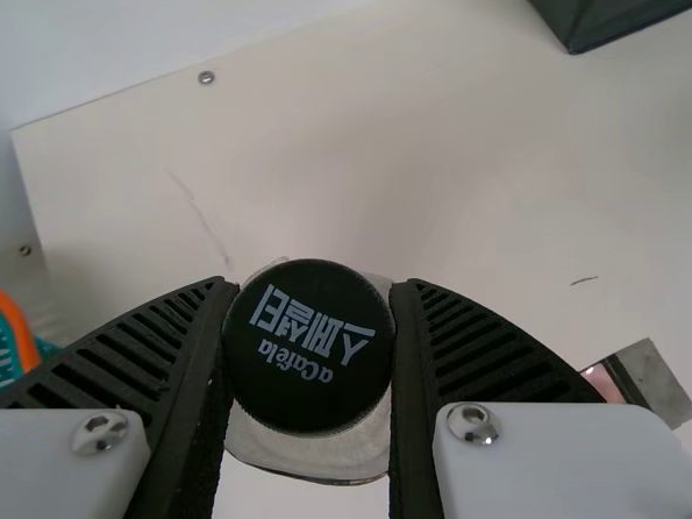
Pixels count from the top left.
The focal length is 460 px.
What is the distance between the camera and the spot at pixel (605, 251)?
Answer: Roughly 35.5 centimeters
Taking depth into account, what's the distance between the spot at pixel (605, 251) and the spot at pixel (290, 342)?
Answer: Roughly 33.5 centimeters
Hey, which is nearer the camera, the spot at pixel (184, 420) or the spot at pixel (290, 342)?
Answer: The spot at pixel (184, 420)
